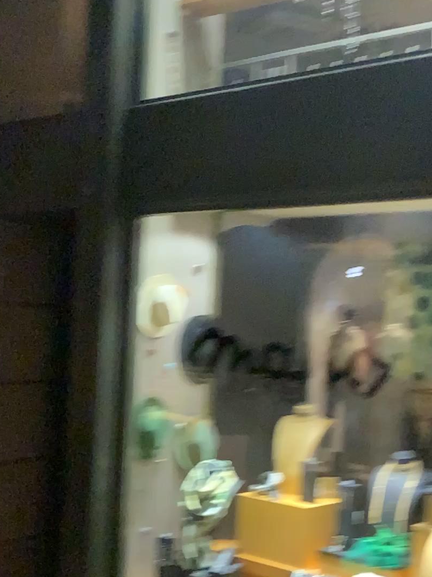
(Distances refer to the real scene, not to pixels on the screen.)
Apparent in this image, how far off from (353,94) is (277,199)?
20.4 inches

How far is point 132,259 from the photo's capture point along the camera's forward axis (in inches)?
160

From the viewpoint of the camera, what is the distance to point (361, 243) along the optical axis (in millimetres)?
4816

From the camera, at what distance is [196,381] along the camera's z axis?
4469 mm

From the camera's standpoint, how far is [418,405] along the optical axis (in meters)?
4.48

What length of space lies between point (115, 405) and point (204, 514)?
2.22ft

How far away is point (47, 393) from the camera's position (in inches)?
189

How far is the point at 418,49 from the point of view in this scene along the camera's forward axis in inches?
125

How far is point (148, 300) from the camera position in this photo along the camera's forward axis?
4182 millimetres

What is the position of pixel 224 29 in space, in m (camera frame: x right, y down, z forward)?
(0.04, -1.34, 4.54)

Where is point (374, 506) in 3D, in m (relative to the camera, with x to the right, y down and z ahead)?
(0.74, 1.02, 4.02)

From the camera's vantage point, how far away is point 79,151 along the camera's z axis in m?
4.20

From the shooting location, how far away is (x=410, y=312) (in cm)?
460

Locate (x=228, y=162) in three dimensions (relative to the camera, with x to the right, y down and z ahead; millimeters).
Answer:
(53, -531, 3687)

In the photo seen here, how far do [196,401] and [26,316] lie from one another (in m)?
1.09
